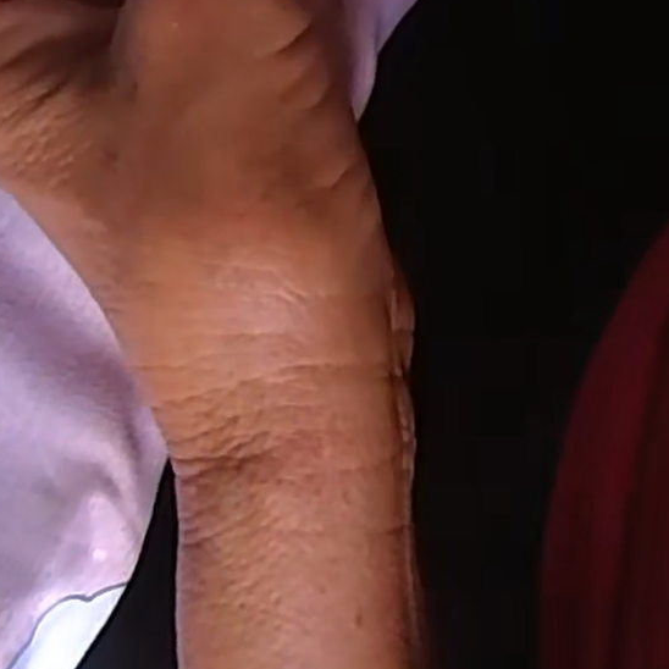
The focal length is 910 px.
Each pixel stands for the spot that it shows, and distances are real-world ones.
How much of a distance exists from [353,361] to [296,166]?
0.095 feet

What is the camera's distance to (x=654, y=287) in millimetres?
202

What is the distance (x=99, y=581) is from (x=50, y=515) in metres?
0.024

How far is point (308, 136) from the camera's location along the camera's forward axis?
0.127 metres

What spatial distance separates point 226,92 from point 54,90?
3.1cm

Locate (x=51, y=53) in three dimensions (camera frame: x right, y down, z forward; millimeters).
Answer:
(-44, -44, 137)

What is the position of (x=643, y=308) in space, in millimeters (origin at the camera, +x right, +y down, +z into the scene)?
(67, -6, 201)

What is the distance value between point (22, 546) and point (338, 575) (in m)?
0.103

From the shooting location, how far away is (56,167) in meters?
0.135

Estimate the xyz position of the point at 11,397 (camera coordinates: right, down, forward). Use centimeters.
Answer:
(-7.4, 1.4, 21.0)

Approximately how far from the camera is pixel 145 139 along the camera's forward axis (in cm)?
12.5

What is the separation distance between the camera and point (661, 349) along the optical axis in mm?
190

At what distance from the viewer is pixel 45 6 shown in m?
0.141

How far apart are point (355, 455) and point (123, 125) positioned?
0.190 ft

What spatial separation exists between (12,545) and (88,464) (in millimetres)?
24

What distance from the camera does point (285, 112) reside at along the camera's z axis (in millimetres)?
125

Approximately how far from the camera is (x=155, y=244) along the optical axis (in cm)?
12.4

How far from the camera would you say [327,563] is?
133mm
